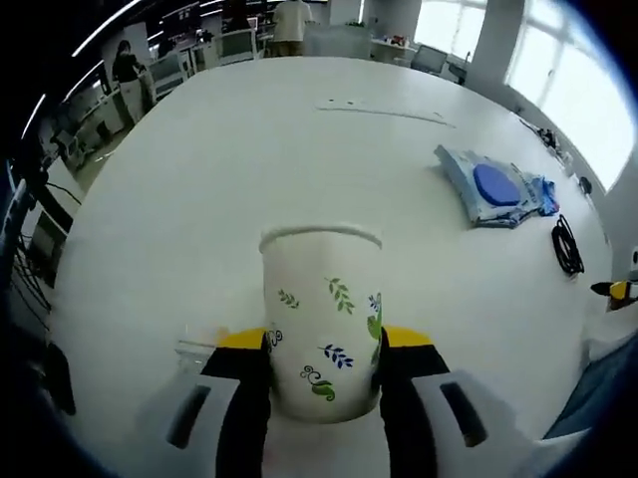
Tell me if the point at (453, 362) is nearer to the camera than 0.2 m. yes
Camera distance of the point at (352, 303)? ~0.074 m
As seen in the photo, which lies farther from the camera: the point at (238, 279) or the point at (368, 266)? the point at (238, 279)
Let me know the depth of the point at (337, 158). ~0.227 m
